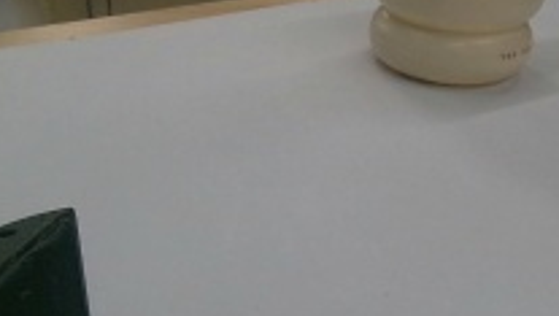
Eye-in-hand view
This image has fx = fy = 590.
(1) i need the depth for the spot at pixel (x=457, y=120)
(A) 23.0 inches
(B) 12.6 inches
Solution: (B)
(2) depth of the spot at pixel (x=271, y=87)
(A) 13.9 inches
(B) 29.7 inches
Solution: (A)
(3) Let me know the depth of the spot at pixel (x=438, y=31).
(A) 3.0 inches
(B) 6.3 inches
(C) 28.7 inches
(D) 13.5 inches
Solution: (D)
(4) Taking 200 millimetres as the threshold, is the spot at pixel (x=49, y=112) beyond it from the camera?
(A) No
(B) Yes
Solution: (B)
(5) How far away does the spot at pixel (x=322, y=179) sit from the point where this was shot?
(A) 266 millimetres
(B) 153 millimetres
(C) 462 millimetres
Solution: (A)
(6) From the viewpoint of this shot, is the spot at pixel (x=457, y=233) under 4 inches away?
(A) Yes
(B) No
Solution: (B)
